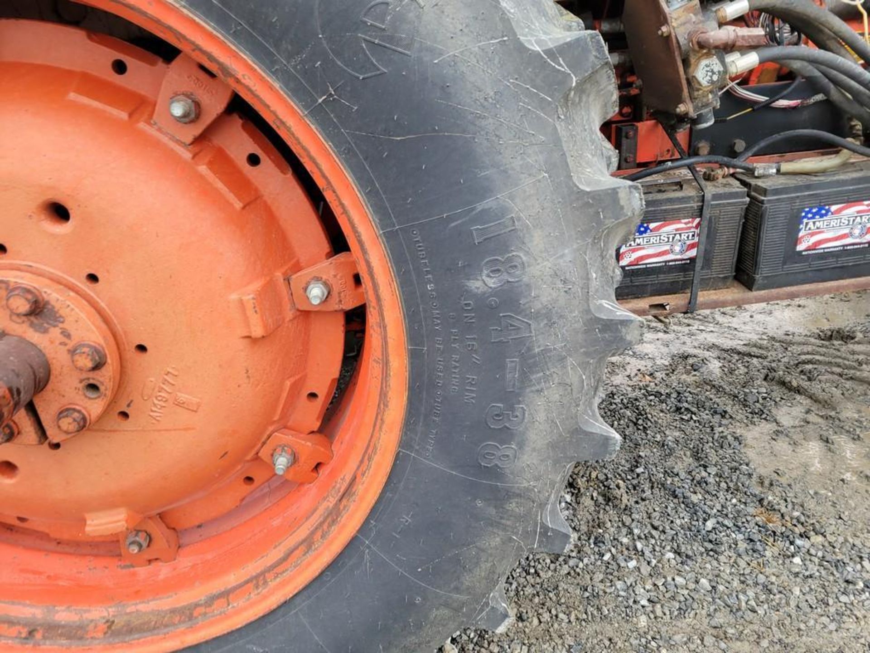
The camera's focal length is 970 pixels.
Let me know the depth of the battery at column 679, row 238. Answer: 1.94 m.
Let me know the depth of point column 595, row 510. Answer: 2.00 m.
Let me know the depth of the ameristart battery label at column 662, row 244. Answer: 1.93 m.
